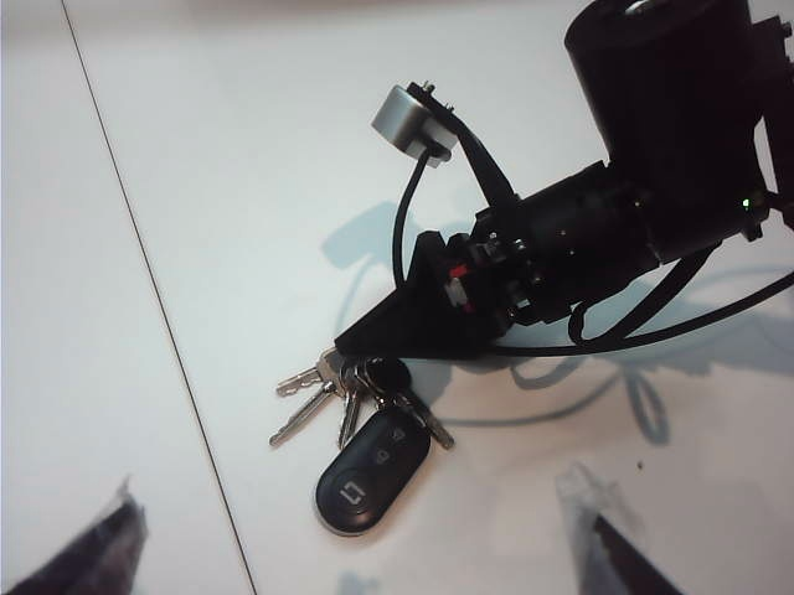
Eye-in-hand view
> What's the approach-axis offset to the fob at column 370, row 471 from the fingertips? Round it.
About 5 inches
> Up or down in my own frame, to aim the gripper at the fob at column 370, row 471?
Down
